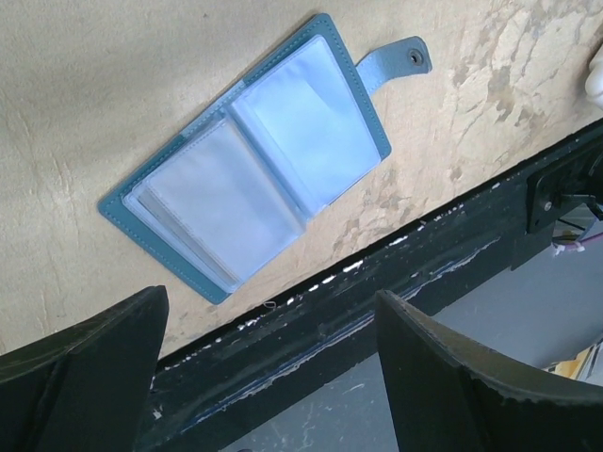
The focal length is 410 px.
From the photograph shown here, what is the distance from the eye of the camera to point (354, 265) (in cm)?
31.9

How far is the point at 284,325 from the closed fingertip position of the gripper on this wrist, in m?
0.17

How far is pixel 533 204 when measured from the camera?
0.40m

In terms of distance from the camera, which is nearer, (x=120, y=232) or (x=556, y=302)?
(x=120, y=232)

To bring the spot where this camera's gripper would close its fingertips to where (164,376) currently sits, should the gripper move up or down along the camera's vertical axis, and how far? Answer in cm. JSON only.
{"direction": "down", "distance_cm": 7.6}

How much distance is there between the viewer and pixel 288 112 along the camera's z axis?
0.22m

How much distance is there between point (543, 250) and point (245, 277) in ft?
1.23

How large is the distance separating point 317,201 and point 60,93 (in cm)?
15.2

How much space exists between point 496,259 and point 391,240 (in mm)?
154

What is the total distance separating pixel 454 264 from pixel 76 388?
35.6 cm

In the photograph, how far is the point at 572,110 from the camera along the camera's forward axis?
1.264ft

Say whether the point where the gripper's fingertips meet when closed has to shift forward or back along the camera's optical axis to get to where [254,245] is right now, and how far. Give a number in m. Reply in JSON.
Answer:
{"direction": "forward", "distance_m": 0.100}

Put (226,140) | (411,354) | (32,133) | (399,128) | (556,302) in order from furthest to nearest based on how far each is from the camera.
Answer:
1. (556,302)
2. (399,128)
3. (226,140)
4. (32,133)
5. (411,354)

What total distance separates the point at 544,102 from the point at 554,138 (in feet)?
0.17

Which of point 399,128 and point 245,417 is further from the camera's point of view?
point 245,417

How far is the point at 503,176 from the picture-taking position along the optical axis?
376mm

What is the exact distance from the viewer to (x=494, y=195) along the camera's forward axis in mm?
374

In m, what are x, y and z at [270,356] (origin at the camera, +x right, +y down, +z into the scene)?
(-0.024, 0.102, 0.314)

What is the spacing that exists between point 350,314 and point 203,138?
203 mm

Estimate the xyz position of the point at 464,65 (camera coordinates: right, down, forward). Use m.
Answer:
(0.116, -0.114, 0.290)

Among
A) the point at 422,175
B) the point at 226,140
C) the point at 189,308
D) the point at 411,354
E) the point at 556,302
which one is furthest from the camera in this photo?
the point at 556,302

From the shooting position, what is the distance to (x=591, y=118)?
408 millimetres

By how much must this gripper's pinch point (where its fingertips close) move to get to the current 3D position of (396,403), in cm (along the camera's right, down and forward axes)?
(3.9, 2.6, -3.1)

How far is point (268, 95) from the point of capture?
0.706 feet

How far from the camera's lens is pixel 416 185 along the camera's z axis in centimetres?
32.0

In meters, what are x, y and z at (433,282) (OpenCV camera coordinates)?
(0.123, 0.053, 0.378)

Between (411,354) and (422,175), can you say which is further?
(422,175)
